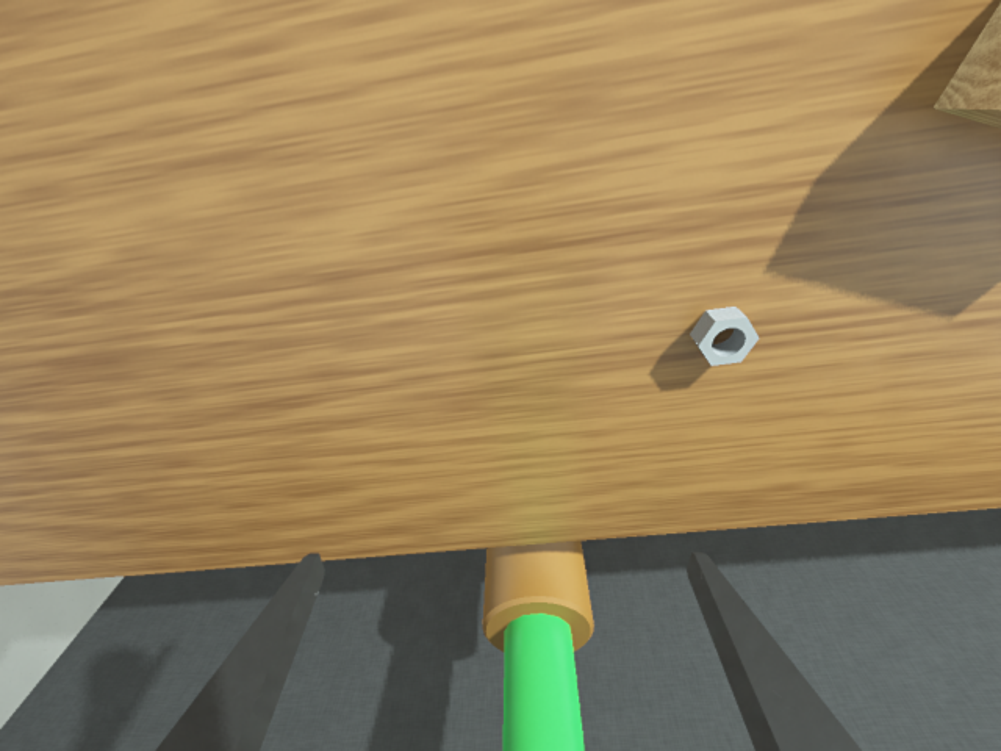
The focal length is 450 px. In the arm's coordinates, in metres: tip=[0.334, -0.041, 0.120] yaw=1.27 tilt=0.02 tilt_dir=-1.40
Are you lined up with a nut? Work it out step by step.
Nut: pixel (731, 344)
Where the gripper would land: (509, 312)
Gap right in the picture ≈ 0.117 m
Gap up in the picture ≈ -0.016 m
Picture right, in the arm's axes = (cos(yaw), sin(yaw)) = (cos(1.27), sin(1.27)) = (0.296, 0.955)
Picture up, in the arm's axes = (-sin(yaw), cos(yaw)) = (-0.955, 0.296)
Move = gap right × picture right + gap up × picture up = 0.117 × (0.296, 0.955) + (-0.016) × (-0.955, 0.296) = (0.050, 0.107) m
Goal = tip + move = (0.334, -0.041) + (0.050, 0.107) = (0.384, 0.066) m
Distance to move = √(0.050² + 0.107²) = 0.118 m
Lined up (within 0.02 m)? 0.118 ≥ 0.02, so no
